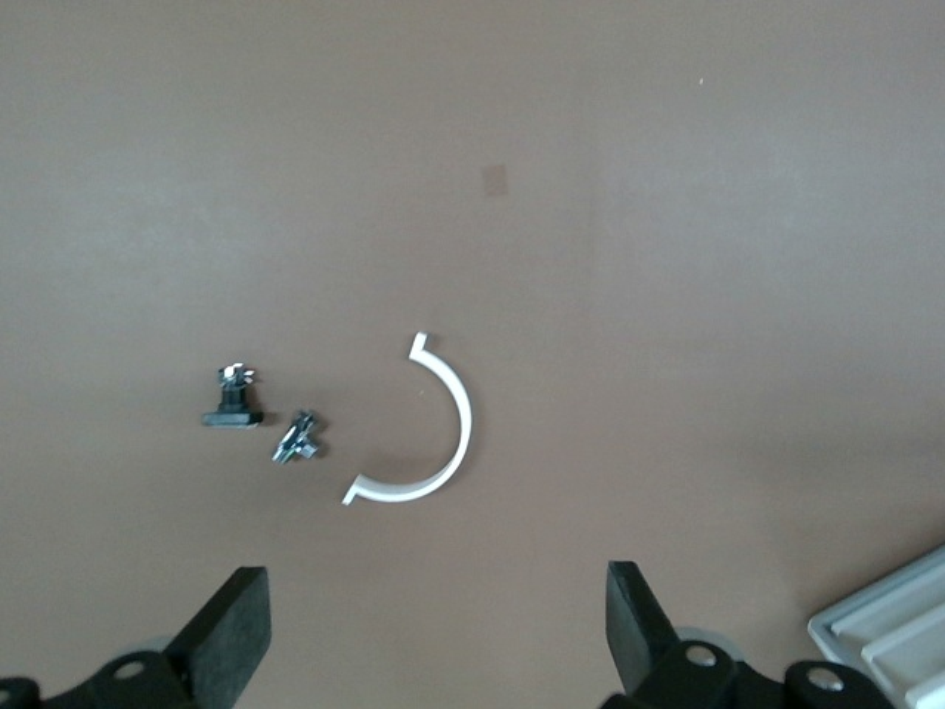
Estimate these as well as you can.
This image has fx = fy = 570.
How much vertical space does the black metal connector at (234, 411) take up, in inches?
0.9 in

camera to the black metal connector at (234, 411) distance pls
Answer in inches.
23.0 in

